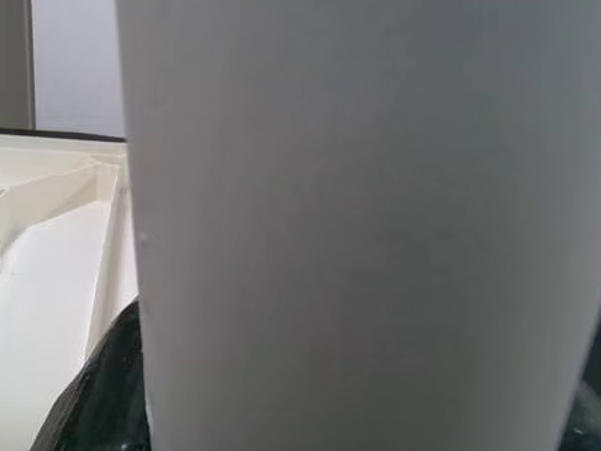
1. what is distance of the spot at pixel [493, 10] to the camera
4.5 centimeters
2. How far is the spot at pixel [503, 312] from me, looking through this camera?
5.5 centimeters
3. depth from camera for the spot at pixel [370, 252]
5.0 centimeters
